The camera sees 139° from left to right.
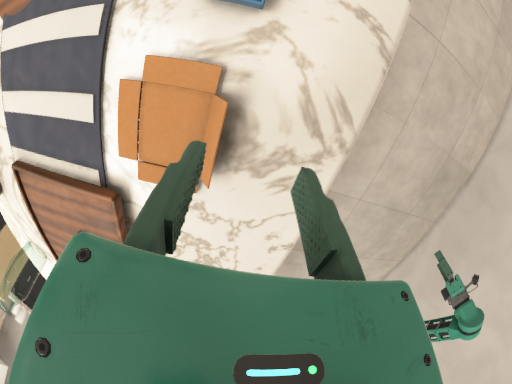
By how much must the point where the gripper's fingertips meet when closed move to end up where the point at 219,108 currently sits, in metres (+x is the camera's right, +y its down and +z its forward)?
(-0.038, -0.075, 0.081)

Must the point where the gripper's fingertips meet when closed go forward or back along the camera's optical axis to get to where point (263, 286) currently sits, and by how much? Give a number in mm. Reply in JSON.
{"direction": "back", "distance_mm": 98}

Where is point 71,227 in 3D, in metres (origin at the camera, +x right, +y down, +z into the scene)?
(-0.429, 0.083, 0.355)

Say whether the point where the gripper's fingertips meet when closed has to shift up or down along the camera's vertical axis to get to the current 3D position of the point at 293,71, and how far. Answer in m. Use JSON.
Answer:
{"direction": "up", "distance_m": 0.124}

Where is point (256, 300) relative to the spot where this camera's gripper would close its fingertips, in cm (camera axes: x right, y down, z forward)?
(0.3, 4.4, -10.2)

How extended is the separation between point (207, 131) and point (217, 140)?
29mm

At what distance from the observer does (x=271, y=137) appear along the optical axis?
0.275m

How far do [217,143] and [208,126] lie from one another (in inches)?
1.22

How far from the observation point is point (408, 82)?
2.794 ft

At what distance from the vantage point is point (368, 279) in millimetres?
2051

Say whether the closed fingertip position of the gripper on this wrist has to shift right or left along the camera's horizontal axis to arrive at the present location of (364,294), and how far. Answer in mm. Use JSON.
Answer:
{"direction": "right", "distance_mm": 35}

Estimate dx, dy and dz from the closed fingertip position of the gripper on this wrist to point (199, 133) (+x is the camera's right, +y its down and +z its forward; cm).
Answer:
(-7.1, -5.7, 11.9)

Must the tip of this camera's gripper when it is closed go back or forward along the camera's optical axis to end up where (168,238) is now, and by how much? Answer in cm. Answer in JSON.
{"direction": "back", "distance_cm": 6.8}

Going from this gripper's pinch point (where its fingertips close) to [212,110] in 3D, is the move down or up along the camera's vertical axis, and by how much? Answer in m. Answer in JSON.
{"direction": "up", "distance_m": 0.079}

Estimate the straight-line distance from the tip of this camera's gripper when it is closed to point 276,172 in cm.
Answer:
16.6

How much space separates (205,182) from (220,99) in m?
0.113

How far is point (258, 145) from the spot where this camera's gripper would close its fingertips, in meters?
0.144

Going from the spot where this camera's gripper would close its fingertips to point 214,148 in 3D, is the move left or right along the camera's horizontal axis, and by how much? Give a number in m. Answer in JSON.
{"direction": "left", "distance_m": 0.047}

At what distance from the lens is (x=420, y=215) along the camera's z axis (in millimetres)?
1463

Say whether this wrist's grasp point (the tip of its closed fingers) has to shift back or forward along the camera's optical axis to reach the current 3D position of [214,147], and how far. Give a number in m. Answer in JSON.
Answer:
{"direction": "forward", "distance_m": 0.102}
